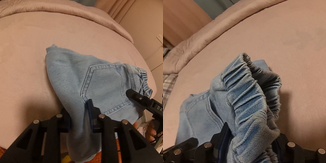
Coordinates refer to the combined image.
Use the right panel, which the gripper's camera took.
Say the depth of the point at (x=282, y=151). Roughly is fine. 0.06 metres
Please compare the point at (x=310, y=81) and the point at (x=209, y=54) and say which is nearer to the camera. the point at (x=310, y=81)
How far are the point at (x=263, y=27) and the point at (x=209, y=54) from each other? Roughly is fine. 0.31 metres
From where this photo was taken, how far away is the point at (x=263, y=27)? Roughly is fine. 0.34 metres
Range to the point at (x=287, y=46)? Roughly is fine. 0.20 metres
